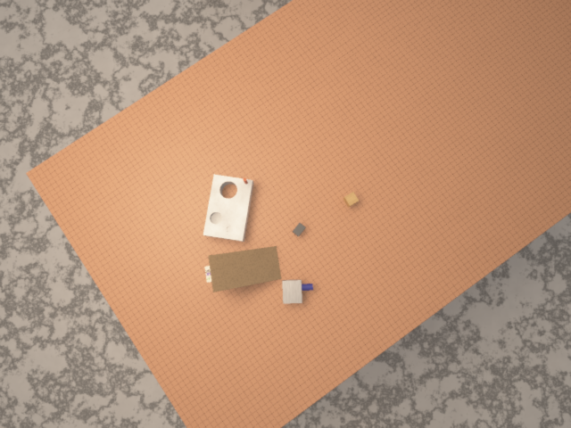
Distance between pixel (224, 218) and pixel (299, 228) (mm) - 231 millimeters
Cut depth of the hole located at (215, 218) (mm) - 17 millimeters
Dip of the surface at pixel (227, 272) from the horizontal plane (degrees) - 32°
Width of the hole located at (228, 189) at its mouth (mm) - 54 millimeters
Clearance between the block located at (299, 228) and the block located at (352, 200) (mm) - 150 millimeters
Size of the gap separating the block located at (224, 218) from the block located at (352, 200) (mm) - 287 millimeters
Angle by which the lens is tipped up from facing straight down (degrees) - 7°
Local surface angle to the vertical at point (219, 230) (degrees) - 90°
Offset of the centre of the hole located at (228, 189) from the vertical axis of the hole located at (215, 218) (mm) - 94 millimeters
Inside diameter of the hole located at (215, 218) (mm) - 37 millimeters
